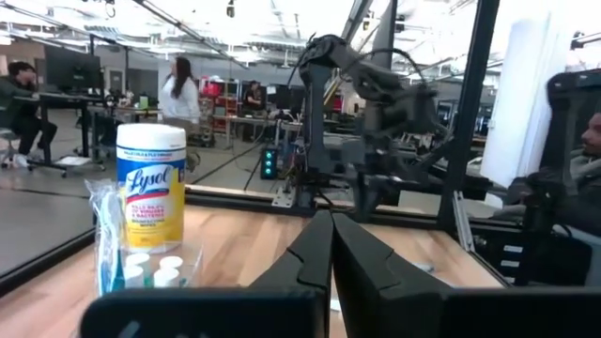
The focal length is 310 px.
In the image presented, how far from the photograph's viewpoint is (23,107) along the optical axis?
10.306 ft

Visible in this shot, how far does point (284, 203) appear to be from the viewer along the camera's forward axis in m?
0.63

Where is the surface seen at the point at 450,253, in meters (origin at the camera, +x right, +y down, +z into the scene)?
(0.235, 0.129, 0.482)

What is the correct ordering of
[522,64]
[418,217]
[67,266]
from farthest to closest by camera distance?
[522,64] > [418,217] > [67,266]

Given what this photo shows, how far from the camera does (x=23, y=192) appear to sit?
8.389ft

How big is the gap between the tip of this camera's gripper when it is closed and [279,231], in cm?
41.6

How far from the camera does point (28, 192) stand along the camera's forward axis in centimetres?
258.2

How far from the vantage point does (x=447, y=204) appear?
26.89 inches

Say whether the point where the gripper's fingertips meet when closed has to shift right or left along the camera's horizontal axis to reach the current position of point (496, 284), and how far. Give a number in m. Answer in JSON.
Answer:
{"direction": "right", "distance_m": 0.255}

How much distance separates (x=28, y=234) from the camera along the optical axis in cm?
196.0

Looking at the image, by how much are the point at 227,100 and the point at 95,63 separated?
1.60 metres

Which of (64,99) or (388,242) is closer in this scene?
(388,242)

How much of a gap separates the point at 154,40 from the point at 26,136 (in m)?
2.06

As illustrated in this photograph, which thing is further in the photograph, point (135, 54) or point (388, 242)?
point (135, 54)

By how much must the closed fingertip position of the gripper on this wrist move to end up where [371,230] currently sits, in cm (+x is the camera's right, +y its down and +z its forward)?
(11.4, 8.7, 44.3)

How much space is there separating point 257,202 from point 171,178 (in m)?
0.19

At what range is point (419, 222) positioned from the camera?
0.59 m

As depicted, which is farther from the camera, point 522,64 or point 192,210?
point 522,64

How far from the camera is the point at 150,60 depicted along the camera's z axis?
433.2cm

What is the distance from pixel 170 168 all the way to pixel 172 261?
231 millimetres

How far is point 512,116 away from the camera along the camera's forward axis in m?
3.09

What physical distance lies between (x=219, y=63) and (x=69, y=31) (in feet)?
6.39

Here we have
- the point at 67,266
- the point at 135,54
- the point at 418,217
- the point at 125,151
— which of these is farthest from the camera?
the point at 135,54

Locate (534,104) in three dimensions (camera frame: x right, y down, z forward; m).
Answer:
(2.269, -0.659, 2.945)

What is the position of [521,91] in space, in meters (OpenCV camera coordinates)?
(2.192, -0.807, 3.017)

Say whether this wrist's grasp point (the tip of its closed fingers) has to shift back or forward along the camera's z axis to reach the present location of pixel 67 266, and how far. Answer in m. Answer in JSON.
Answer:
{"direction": "forward", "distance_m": 0.280}

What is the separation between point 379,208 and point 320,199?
0.13 meters
